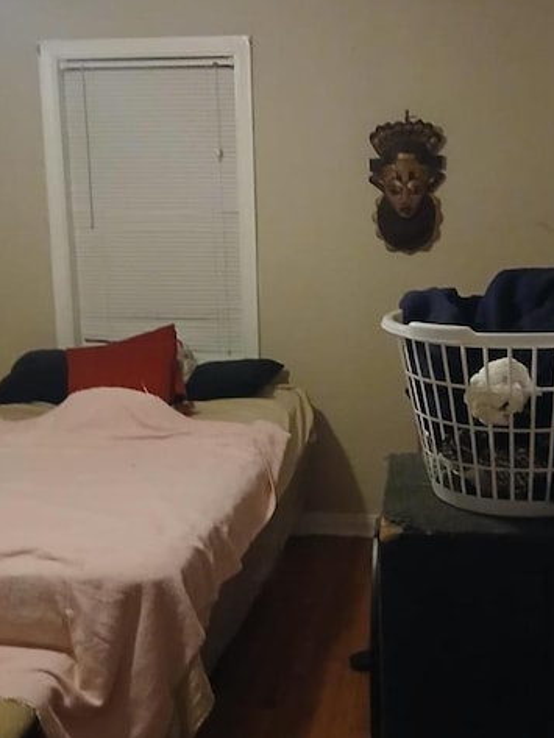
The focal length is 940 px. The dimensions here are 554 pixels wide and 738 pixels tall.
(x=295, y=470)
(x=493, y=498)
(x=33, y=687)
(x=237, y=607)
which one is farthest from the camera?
(x=295, y=470)

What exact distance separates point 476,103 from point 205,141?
104cm

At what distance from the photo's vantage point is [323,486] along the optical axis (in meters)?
3.78

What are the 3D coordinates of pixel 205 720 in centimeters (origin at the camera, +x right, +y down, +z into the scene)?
(-17, 83, 223)

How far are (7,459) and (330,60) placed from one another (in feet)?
6.11

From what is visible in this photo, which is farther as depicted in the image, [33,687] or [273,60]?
[273,60]

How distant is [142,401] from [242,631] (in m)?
0.83

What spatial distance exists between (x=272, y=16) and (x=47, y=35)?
2.90 feet

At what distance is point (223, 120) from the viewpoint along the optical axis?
3.62 m

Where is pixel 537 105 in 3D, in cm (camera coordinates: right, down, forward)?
(95, -97, 339)

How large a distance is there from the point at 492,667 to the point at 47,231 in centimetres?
301

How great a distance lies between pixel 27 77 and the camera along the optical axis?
146 inches

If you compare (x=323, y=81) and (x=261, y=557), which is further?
(x=323, y=81)

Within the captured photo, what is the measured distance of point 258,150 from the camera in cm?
361

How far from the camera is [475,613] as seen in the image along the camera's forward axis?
1213 millimetres

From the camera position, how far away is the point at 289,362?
3.73 m

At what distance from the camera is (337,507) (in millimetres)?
3778

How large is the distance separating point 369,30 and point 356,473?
5.56ft

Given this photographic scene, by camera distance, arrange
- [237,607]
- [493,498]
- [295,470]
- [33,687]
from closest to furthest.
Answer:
[493,498] → [33,687] → [237,607] → [295,470]

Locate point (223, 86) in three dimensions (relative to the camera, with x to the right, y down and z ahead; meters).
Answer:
(-0.20, -1.08, 3.60)

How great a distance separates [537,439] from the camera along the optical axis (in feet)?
3.95

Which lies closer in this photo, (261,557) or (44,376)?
(261,557)

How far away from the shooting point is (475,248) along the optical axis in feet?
11.5
